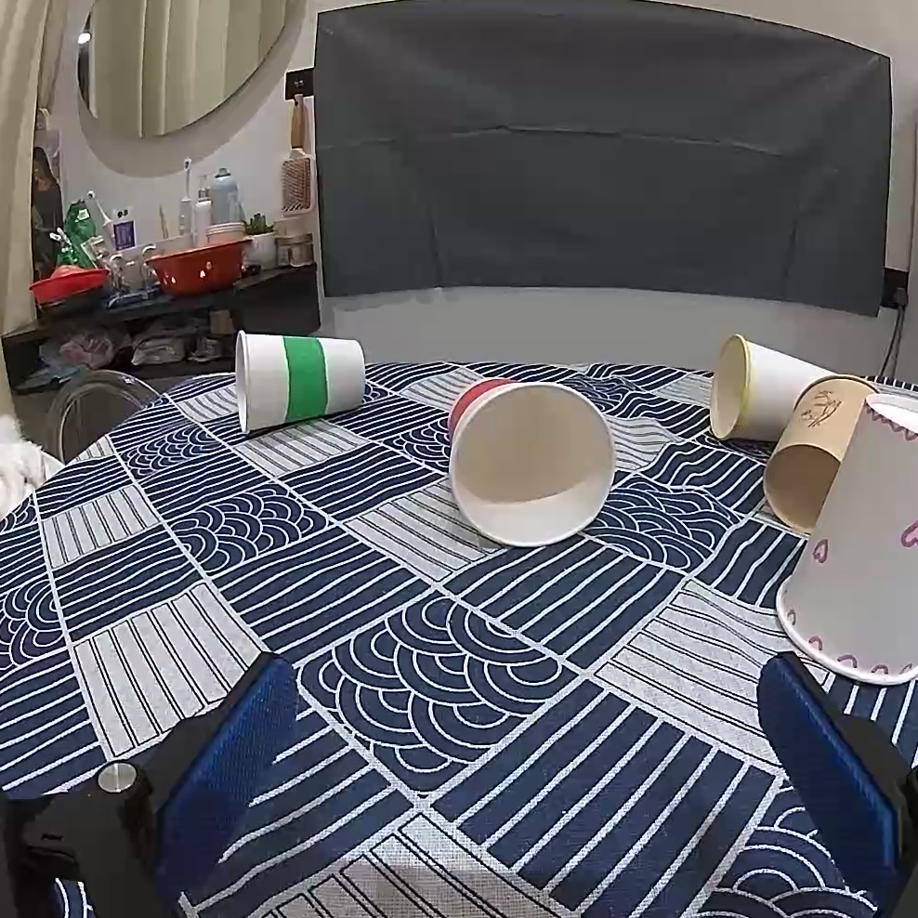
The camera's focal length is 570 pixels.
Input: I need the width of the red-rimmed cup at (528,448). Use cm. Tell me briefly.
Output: Measured across, the red-rimmed cup at (528,448) comes to 7.4 centimeters.
